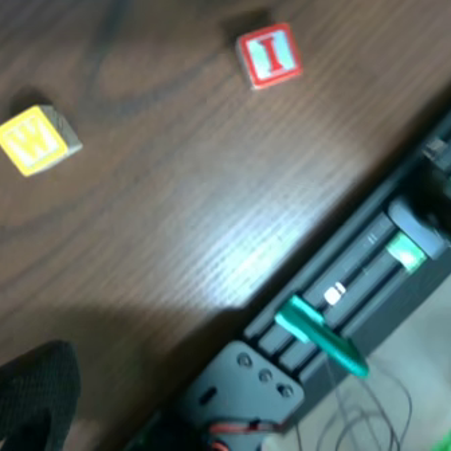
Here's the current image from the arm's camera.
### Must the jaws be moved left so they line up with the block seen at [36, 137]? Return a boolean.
true

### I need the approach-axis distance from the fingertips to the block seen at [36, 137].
Around 6.5 in to go.

